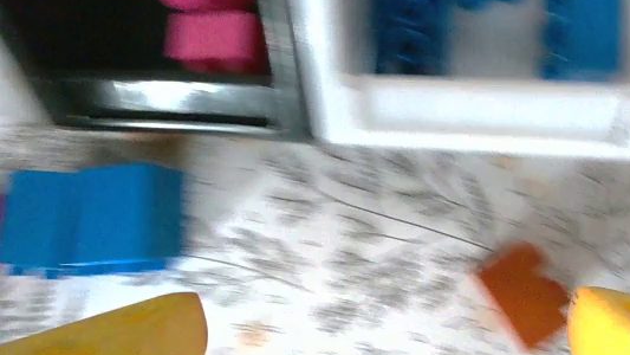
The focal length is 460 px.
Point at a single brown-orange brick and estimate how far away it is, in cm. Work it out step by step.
Position in the image: (526, 294)
Opposite edges: (502, 255), (555, 332)
Span in pixels = sqrt((555 - 502)**2 + (332 - 255)**2) = 93 px
Actual span ~ 3.4 cm
Distance = focal length * actual span / span in pixels = 460 * 3.4 / 93 = 16.8 cm
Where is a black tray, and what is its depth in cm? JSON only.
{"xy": [166, 97], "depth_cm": 17.6}
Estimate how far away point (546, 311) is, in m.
0.178
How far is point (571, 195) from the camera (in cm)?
18.7
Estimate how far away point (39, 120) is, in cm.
18.9
